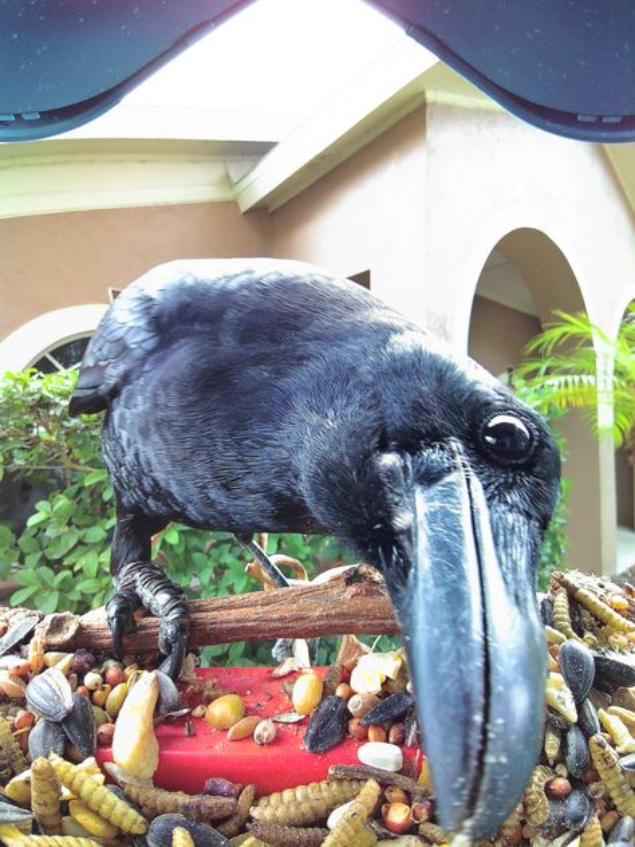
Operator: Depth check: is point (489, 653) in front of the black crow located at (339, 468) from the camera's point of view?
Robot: yes
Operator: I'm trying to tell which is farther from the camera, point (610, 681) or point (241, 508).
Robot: point (610, 681)
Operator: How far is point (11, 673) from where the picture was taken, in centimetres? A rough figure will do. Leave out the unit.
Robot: 38
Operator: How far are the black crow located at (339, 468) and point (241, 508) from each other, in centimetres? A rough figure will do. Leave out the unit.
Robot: 6
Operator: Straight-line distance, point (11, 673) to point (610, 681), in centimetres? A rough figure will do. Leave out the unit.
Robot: 23
